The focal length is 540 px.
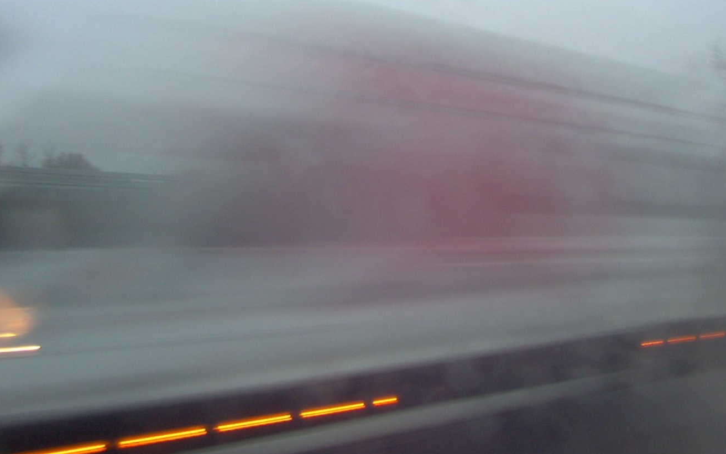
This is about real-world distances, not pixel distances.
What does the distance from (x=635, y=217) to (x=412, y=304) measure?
1.87m

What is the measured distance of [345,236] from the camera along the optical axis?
9.27 feet

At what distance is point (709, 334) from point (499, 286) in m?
2.07

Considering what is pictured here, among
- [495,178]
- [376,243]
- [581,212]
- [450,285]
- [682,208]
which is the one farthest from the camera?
[682,208]

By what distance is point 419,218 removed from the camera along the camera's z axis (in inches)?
162

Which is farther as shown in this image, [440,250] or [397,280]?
[440,250]

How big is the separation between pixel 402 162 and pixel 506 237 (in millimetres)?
797

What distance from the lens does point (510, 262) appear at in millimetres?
3217

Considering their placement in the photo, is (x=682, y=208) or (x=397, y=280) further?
(x=682, y=208)

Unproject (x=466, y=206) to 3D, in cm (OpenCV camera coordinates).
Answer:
(64, -12, 323)

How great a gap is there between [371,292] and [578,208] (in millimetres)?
1558

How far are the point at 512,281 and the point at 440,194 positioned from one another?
34.1 inches

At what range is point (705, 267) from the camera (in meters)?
4.01

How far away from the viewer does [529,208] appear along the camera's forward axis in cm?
329

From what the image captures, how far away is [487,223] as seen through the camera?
3.18 m

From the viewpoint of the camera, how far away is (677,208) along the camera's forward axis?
152 inches

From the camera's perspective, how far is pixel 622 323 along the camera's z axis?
3.61m

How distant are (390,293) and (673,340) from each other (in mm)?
2440

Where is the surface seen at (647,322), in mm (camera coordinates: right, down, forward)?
(2047, 656, 3724)

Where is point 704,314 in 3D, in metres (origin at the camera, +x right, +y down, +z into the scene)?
(2.67, 0.66, 4.00)

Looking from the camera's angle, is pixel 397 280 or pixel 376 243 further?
pixel 397 280

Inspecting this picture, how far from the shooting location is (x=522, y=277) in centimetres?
325

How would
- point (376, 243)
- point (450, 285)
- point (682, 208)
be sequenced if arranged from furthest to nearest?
point (682, 208) > point (450, 285) > point (376, 243)
